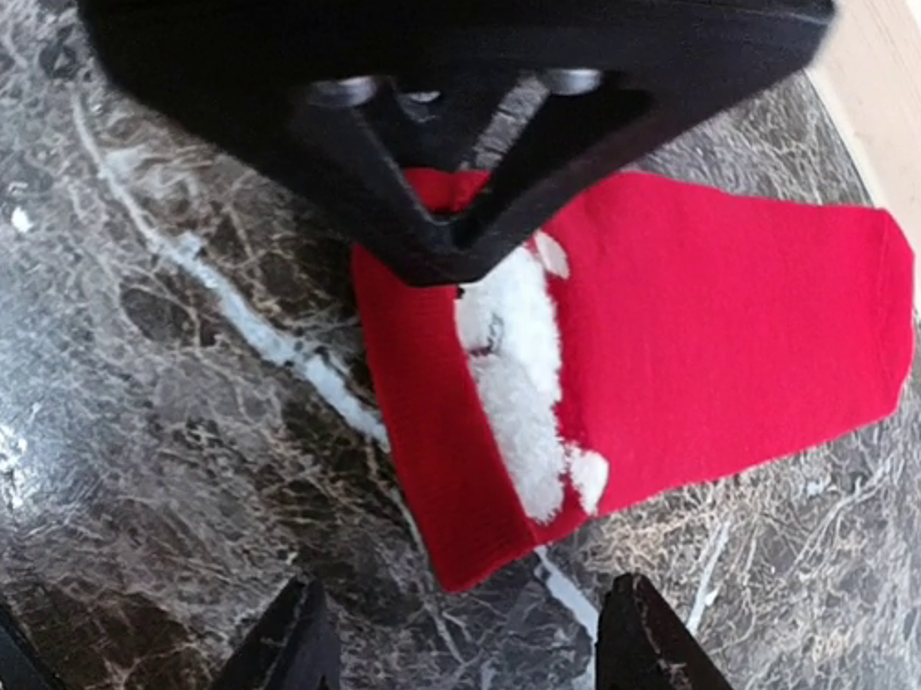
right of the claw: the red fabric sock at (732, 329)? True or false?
True

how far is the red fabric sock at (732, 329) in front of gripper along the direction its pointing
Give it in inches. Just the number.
4

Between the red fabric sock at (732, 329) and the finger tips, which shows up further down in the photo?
The finger tips

